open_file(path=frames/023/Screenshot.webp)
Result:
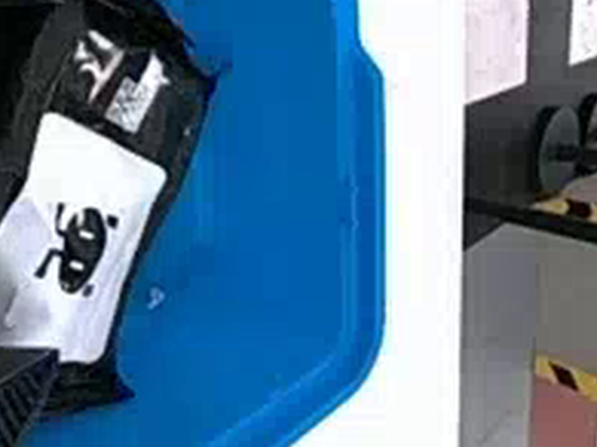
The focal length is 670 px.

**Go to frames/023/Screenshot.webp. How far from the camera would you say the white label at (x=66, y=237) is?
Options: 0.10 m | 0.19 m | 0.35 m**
0.19 m

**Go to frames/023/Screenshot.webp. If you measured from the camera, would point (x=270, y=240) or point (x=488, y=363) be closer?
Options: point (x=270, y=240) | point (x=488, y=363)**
point (x=270, y=240)

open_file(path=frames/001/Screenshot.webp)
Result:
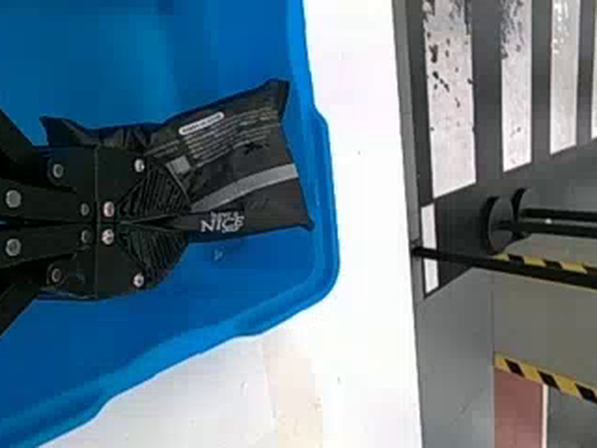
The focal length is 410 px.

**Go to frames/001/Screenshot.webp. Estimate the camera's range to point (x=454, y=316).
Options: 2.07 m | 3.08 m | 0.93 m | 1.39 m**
2.07 m

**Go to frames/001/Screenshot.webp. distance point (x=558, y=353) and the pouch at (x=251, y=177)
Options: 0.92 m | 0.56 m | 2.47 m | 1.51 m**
2.47 m

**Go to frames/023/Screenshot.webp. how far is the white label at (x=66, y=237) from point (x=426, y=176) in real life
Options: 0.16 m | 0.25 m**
0.25 m

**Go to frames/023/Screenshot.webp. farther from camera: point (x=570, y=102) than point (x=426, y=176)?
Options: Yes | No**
Yes

